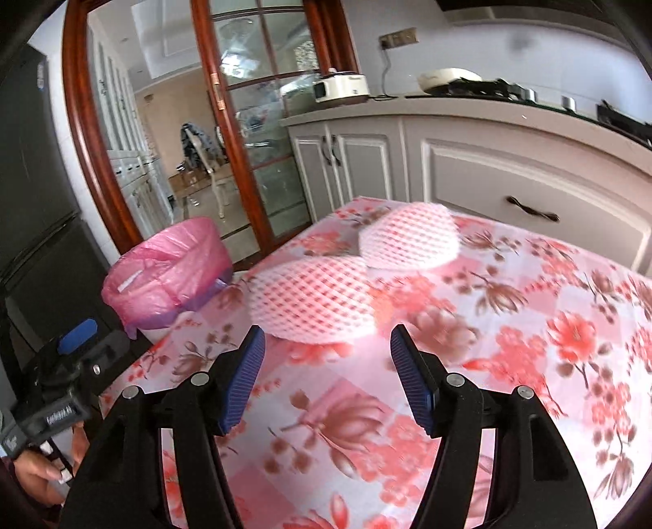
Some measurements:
1. Camera-wise, the spot at 191,188 or the table seen at 529,325, which is closer?
The table seen at 529,325.
2. Let me check the distance from the spot at 238,204 to the bin seen at 171,265.
268.8 centimeters.
3. Assess if the bin seen at 171,265 is at a larger distance from the camera than the spot at 226,425. True or false?
True.
4. Give me the depth of the spot at 238,204.
272.9 centimeters.
5. How far away from the viewer does the spot at 320,183 sit?
114.2 centimeters.
6. Estimate the true distance between the table seen at 529,325 and the spot at 320,183.
108.4 centimeters.
